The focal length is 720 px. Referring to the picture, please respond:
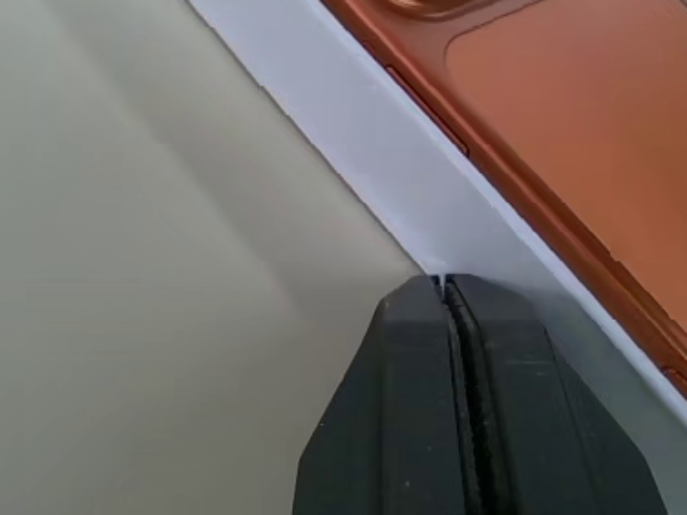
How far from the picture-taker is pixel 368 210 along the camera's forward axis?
0.357 ft

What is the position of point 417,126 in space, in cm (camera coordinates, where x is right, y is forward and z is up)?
(1.0, 9.3, 1.7)

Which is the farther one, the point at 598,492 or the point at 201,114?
the point at 201,114

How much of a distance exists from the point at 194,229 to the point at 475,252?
3.8 cm

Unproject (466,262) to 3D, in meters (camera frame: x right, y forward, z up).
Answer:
(0.017, 0.097, -0.001)

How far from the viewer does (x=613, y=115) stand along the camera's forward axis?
110 mm

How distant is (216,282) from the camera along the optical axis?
0.095 metres

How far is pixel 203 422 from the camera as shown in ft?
0.280

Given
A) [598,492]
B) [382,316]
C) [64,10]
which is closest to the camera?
[598,492]

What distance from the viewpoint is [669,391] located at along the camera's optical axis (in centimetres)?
8.6

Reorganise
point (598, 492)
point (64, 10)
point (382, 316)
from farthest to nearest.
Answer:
point (64, 10)
point (382, 316)
point (598, 492)

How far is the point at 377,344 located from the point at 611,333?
0.100 ft

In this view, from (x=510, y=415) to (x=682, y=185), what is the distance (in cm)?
6.1

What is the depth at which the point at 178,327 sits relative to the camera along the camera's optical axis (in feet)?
0.297

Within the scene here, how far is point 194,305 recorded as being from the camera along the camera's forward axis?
9.3cm

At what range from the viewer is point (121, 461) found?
0.264 ft

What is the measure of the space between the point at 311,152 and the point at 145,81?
0.027 meters

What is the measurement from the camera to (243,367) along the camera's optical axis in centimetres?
9.1

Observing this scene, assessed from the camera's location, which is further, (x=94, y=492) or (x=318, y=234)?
(x=318, y=234)

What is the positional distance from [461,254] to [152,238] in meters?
0.041

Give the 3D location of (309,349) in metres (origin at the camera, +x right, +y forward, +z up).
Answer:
(-0.004, 0.095, -0.012)

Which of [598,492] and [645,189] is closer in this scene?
[598,492]

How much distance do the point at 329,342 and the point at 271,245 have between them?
0.053ft
